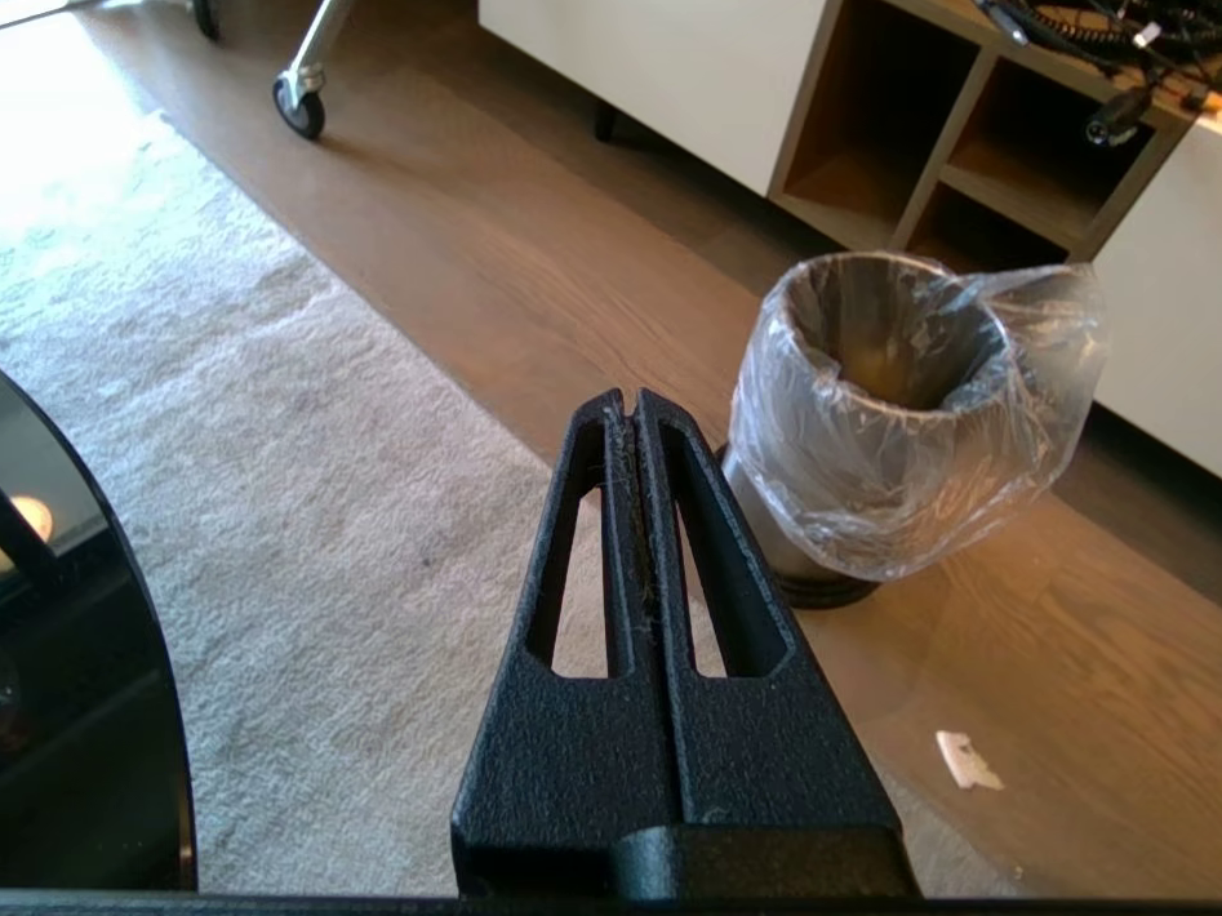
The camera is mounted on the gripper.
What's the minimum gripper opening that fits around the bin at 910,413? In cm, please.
27.7
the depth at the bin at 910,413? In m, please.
0.644
